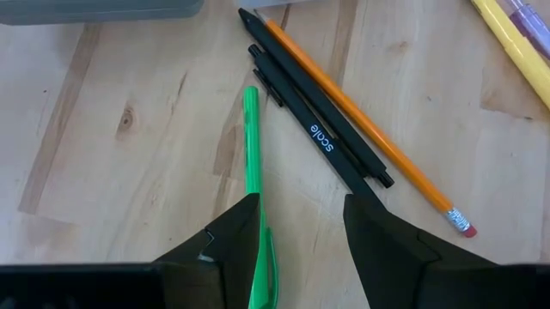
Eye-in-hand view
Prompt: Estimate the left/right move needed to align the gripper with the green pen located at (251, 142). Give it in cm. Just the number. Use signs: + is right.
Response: -2.6

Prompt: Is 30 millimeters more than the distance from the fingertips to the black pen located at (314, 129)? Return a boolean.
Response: false

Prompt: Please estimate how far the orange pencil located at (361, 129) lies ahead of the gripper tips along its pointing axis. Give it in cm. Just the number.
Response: 7.2

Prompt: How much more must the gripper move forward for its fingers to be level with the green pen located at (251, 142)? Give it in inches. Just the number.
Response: 2.5

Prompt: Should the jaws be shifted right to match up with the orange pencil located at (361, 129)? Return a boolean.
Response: true

